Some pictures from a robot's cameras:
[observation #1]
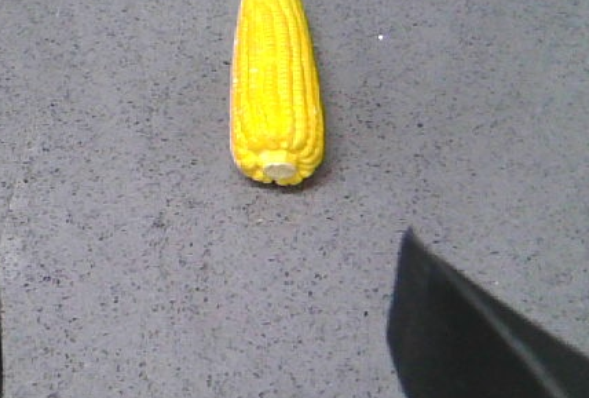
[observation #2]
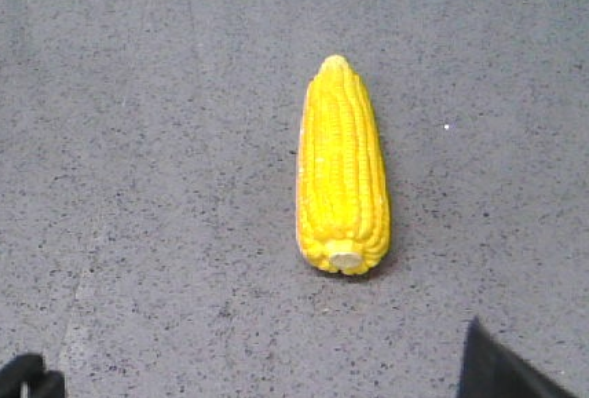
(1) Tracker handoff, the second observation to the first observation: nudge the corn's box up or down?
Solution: up
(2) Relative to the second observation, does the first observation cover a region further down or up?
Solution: down
